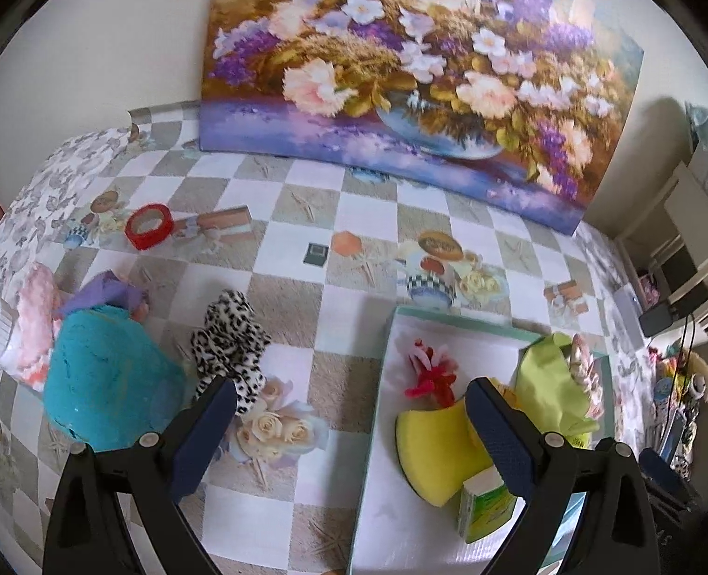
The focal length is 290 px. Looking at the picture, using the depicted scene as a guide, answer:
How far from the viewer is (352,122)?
30.4 cm

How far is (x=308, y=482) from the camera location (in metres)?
0.17

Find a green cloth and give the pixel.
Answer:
[551, 379]

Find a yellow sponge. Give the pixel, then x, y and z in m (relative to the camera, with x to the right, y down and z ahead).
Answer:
(432,450), at (0.054, 0.110, 0.166)

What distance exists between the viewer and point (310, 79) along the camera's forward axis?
0.27 m

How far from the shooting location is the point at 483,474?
0.501 feet

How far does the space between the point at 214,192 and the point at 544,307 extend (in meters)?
0.41

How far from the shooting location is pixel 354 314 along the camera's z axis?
244mm

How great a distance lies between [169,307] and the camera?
8.49 inches

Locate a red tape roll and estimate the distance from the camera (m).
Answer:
(148, 226), 0.241 m

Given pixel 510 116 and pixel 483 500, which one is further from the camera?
pixel 510 116

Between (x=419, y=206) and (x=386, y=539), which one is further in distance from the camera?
(x=419, y=206)

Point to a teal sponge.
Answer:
(108, 376)

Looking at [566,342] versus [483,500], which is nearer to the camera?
[483,500]

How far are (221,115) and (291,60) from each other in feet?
0.37

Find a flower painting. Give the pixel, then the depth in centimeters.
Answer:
(421, 87), 26.8 centimeters

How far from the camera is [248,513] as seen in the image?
0.487 feet

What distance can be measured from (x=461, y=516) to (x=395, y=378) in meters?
0.13

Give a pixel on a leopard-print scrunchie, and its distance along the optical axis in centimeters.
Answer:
[231,338], 17.7 centimeters

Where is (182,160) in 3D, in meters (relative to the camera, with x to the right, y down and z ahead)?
(-0.233, -0.178, 0.314)

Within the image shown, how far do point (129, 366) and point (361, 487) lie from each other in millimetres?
175

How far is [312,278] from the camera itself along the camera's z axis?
0.26 meters

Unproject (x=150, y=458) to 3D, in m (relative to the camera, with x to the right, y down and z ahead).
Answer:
(-0.055, 0.045, 0.052)
